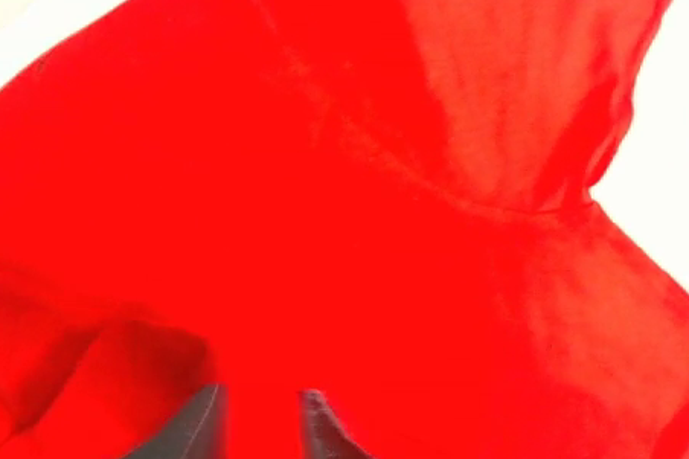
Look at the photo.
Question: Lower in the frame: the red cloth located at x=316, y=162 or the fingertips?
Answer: the fingertips

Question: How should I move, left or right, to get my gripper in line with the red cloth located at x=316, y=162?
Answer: right

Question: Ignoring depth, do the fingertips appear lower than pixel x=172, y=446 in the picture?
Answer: no

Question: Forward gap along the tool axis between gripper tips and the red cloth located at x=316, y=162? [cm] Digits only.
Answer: 10.0

